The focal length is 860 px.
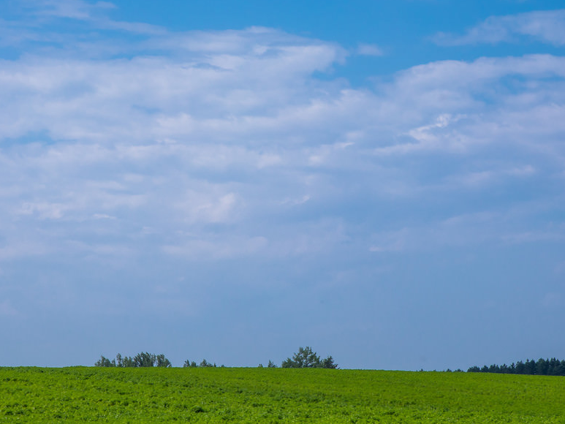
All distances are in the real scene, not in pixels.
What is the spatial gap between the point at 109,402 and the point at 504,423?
2486 centimetres

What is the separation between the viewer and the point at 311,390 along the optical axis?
6549cm

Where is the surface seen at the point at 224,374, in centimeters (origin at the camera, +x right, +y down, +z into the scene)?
(-513, 1438, 7544)

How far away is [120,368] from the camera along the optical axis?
75584mm

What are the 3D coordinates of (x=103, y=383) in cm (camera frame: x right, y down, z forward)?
(-1304, 1248, 6192)

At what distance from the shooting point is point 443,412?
4337 centimetres

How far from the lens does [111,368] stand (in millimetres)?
75814

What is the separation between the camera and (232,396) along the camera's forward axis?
5707 centimetres

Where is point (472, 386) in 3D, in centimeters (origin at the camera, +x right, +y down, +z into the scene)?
(1599, 1472, 7259)

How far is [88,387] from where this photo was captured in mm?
59749

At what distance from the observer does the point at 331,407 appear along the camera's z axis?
4884 cm

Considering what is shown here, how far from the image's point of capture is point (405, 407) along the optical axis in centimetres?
5233

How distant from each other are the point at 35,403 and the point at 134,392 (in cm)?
793

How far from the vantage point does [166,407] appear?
49.5 metres
